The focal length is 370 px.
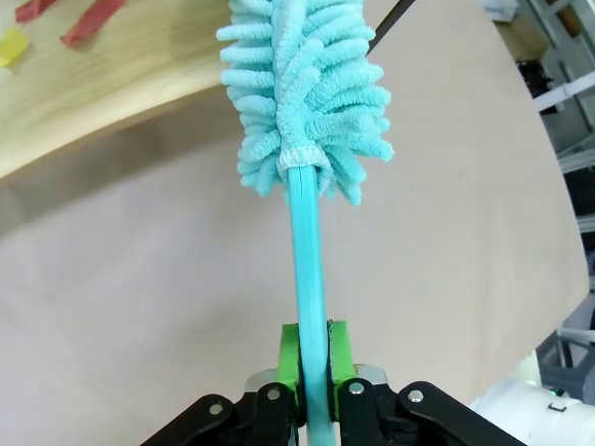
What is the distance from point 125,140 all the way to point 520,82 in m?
0.587

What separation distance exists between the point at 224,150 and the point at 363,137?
0.269 meters

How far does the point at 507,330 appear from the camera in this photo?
0.443 meters

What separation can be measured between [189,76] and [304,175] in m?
0.135

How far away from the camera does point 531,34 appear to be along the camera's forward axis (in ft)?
5.726

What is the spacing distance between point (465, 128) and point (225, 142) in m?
0.315

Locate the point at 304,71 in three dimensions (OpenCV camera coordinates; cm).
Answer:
(0.2, -4.9, 11.5)

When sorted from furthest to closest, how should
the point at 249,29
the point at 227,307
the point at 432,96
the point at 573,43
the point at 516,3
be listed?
the point at 573,43
the point at 516,3
the point at 432,96
the point at 227,307
the point at 249,29

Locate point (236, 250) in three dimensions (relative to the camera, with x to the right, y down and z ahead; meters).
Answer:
(-0.060, 0.027, 0.363)

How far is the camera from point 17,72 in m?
0.181

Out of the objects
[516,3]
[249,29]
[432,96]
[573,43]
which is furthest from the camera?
[573,43]

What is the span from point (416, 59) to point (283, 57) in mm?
413

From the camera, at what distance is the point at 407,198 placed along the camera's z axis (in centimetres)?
42.1

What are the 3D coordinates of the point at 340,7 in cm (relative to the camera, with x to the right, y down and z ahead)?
(1.6, -7.8, 11.9)

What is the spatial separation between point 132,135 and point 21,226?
0.497 ft

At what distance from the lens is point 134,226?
0.340 meters

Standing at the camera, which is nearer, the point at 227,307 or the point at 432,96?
the point at 227,307

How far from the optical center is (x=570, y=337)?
1.575 metres

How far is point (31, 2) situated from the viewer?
0.186 m

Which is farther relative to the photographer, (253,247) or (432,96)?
(432,96)

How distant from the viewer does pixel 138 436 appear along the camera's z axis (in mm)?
311

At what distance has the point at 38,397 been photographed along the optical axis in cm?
28.8

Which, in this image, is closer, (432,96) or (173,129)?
(173,129)
